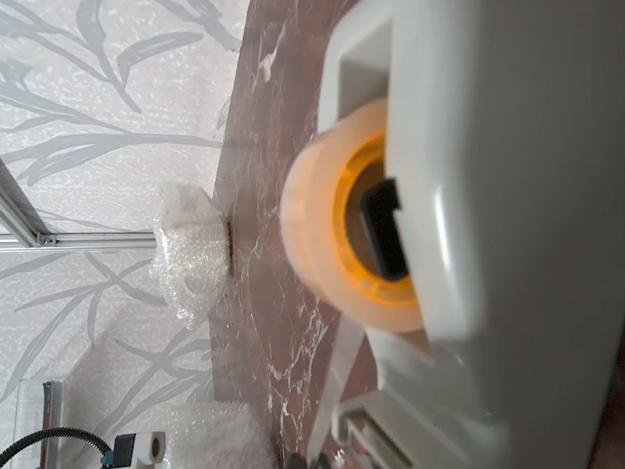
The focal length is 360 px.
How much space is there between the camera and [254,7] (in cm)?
36.4

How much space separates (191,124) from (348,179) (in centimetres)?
58.5

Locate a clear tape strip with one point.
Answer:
[332, 383]

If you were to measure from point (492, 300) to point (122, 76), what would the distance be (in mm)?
559

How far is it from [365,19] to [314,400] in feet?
0.715

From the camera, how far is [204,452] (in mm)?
292

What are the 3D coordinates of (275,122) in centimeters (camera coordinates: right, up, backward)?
(-3.2, 8.6, -30.7)

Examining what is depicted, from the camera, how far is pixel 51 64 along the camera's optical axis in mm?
459

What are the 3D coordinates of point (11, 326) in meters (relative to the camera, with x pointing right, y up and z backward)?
(-0.681, -0.195, -0.778)

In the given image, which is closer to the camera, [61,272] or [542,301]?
[542,301]

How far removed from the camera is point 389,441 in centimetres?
9.0

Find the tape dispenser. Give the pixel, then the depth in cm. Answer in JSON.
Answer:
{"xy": [522, 218], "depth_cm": 6.3}

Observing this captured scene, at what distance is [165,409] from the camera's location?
2.713ft

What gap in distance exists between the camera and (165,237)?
46.6 centimetres

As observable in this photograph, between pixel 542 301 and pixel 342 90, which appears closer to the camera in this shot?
pixel 542 301

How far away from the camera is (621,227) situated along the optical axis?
0.229ft

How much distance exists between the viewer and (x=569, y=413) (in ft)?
0.244

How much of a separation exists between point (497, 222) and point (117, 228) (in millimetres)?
973

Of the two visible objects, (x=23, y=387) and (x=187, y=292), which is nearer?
(x=187, y=292)
